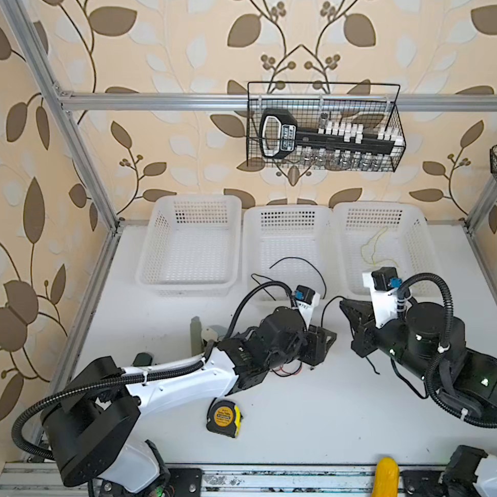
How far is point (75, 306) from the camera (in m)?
1.07
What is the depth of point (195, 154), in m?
1.06
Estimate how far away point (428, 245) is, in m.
1.04
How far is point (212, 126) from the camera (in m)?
1.00
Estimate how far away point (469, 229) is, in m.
1.23
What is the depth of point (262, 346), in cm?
63.2
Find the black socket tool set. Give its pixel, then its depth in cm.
(280, 136), 85.6 cm
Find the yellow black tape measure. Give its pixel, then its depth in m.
(224, 418), 0.813 m
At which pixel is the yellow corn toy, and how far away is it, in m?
(385, 479), 0.734 m
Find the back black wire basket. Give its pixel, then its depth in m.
(291, 126), 0.834 m
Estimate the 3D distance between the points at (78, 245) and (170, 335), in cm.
38.2
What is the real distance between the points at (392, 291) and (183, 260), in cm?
72.0
